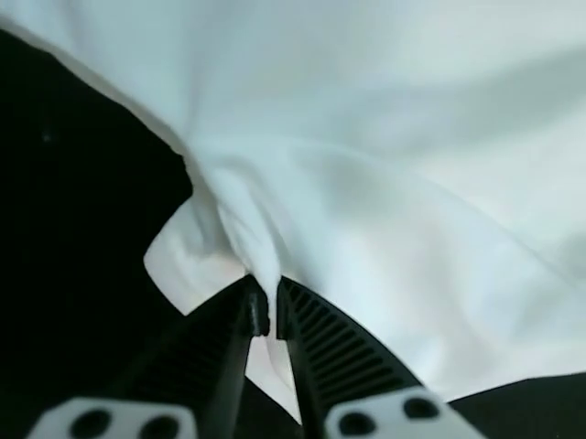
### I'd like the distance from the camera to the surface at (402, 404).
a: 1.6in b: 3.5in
b

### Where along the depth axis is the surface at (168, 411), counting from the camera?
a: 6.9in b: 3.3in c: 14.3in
b

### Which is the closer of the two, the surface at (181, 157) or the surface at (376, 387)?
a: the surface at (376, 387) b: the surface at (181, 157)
a

